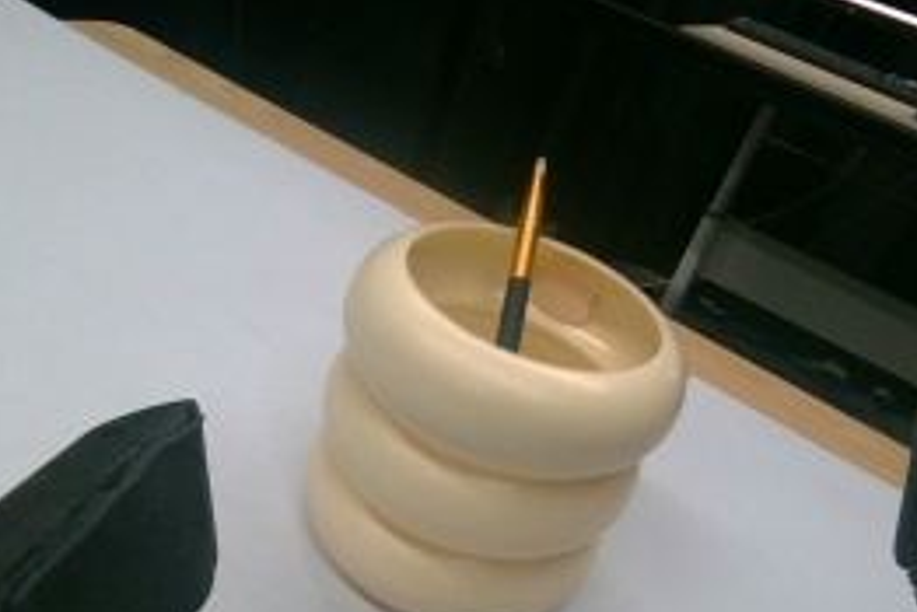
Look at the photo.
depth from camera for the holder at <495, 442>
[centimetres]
19.3 centimetres
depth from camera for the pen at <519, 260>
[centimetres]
24.3 centimetres
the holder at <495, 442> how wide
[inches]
3.8 inches
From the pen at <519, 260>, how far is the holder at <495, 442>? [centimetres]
7.5 centimetres
